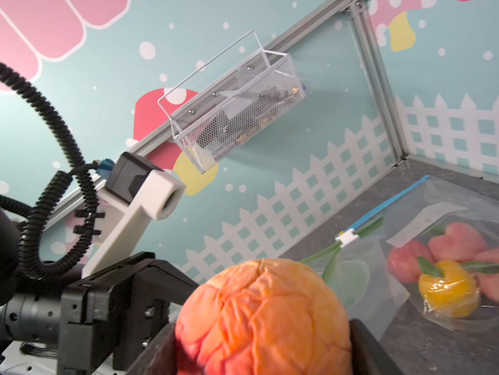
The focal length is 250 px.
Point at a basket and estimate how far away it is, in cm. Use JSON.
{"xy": [257, 91], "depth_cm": 44.6}
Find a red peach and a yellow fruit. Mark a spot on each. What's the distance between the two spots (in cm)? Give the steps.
Red peach: pixel (402, 260), depth ≈ 41.8 cm
Yellow fruit: pixel (451, 294), depth ≈ 33.9 cm
Difference in the image plane ≈ 3.5 cm
Depth difference = 41.8 - 33.9 = 7.9 cm
Total distance = sqrt(difference in the image plane^2 + depth difference^2) = sqrt(3.5^2 + 7.9^2) = 8.6 cm
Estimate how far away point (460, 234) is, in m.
0.39
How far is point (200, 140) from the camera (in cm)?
45.2
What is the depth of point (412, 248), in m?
0.42
